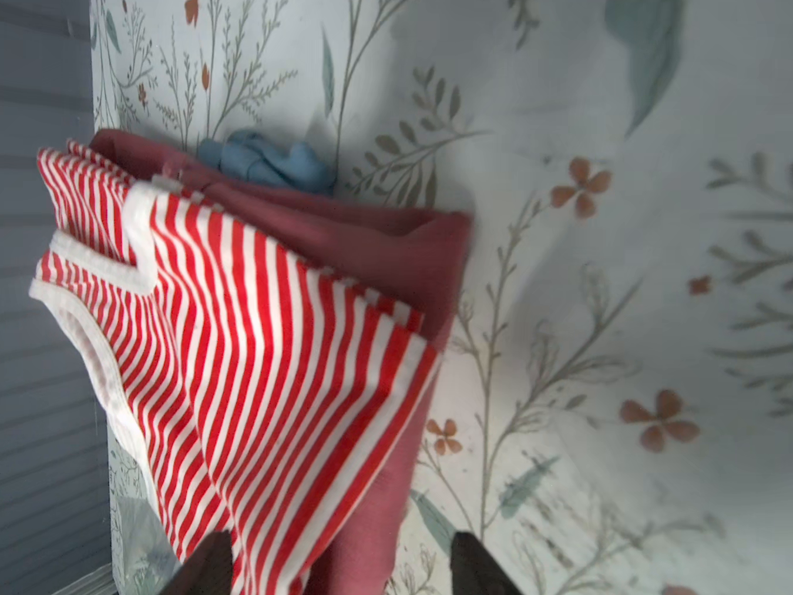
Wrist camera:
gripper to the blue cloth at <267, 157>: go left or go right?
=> Left
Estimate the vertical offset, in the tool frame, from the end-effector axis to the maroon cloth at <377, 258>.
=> Up by 0.054 metres
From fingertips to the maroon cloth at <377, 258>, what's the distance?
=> 0.072 metres
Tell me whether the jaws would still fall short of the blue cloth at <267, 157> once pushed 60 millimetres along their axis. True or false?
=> True
